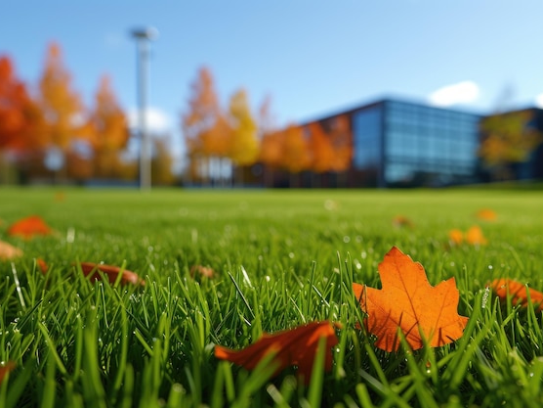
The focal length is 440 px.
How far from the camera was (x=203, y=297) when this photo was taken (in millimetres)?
688

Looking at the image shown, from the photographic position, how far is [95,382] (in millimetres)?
372

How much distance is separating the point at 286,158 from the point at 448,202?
2624 centimetres

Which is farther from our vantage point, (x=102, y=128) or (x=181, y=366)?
(x=102, y=128)

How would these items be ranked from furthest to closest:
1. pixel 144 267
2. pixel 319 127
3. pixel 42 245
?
pixel 319 127, pixel 42 245, pixel 144 267

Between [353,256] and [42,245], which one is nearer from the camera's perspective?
[353,256]

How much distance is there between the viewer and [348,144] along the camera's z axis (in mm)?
37721

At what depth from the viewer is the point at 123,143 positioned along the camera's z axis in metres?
30.1

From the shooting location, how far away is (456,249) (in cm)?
150

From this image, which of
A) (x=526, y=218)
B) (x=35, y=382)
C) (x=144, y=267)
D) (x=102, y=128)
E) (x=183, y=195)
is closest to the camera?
(x=35, y=382)

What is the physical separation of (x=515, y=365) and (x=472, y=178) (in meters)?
45.5

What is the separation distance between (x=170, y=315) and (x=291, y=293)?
0.23 meters

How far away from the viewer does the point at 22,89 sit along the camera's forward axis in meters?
24.3

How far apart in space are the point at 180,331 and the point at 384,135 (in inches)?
1508

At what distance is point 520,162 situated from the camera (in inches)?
1698

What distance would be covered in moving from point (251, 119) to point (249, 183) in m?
16.7

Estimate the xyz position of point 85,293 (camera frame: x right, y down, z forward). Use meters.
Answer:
(-0.34, 0.16, 0.80)

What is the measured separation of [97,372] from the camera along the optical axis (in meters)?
0.38

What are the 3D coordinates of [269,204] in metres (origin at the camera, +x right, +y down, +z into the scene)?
(-0.04, 0.02, 6.95)

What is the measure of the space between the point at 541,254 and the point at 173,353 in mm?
1364

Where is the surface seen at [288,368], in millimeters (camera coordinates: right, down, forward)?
(19, 186, 498)

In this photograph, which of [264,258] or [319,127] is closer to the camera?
[264,258]

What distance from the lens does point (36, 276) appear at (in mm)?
967
